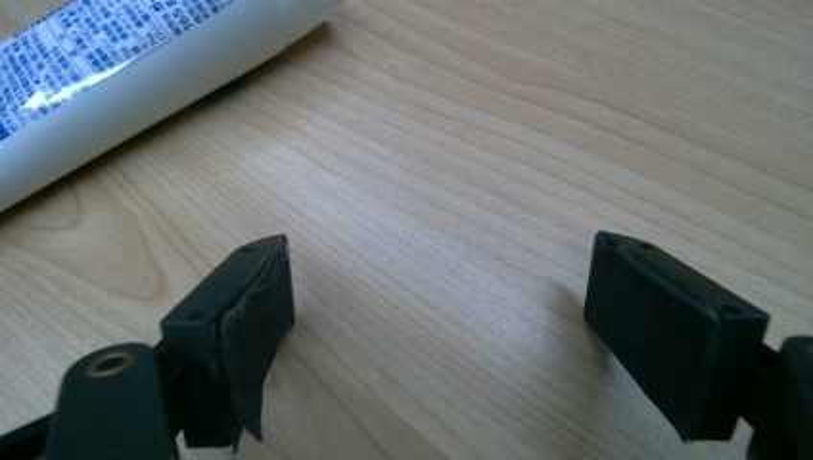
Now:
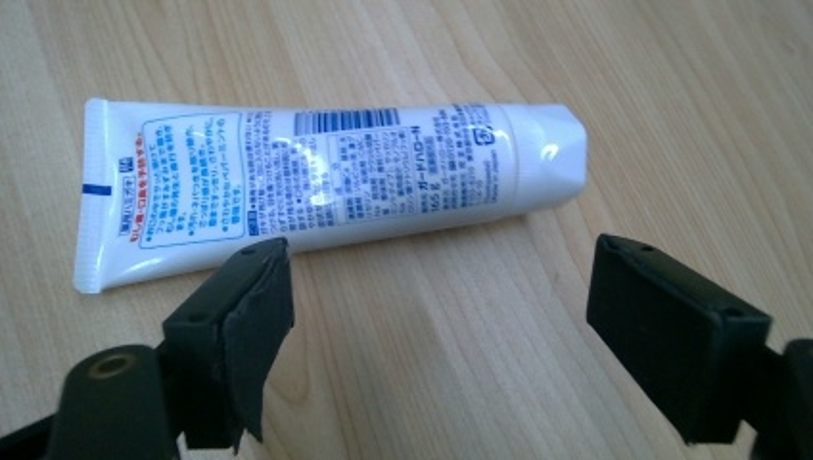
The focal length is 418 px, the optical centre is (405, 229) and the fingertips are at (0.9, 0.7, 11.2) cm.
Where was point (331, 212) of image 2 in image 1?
[75, 73]
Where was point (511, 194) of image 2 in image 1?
out of view
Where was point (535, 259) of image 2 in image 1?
[366, 67]
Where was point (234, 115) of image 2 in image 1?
out of view
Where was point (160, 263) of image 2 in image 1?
out of view
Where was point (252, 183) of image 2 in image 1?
out of view
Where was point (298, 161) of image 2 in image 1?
[24, 54]
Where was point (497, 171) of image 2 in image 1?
out of view
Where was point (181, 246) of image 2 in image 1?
out of view
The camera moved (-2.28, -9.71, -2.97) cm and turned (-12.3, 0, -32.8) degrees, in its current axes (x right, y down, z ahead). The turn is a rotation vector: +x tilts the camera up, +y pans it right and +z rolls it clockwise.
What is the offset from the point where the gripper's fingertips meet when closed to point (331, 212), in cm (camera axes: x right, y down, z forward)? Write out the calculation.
Match in image 1: (75, 73)
Lens distortion: small
Without the rotation = (75, 73) rotated by (12.3, 0, 32.8) degrees = (208, -226)
Shift in y = -226 - 212 = -438 px
Pixels from centre = -226 - 229 = -455 px
Depth = (focal length * move down - pixels from centre * move ahead) / shift = (418 * (-9.71) - (-455) * (-2.97)) / (-438) = (-4058.78 - 1351.35) / (-438) = -5410.13 / (-438) = 12.4 cm
Right of the camera = (x - centre x) * depth / focal length = (331 - 405) * 12.4 / 418 = -2.2 cm
Down from the camera = (y - centre y) * depth / focal length = (212 - 229) * 12.4 / 418 = -0.5 cm
From the fingertips = (right, down, depth) - fingertips = (-2.2, -0.5, 12.4) - (0.9, 0.7, 11.2) = (-3.1, -1.2, 1.2) cm
Would closing now pinch that exact spot? maybe
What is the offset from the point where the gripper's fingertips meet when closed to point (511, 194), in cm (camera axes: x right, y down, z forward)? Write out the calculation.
Match in image 1: out of view, so can't triangulate
Depth ~ 13.4 cm
Right of the camera = (x - centre x) * depth / focal length = (511 - 405) * 13.4 / 418 = 3.4 cm
Down from the camera = (y - centre y) * depth / focal length = (194 - 229) * 13.4 / 418 = -1.1 cm
From the fingertips = (right, down, depth) - fingertips = (3.4, -1.1, 13.4) - (0.9, 0.7, 11.2) = (2.5, -1.8, 2.2) cm
Would closing now pinch that exact spot? no
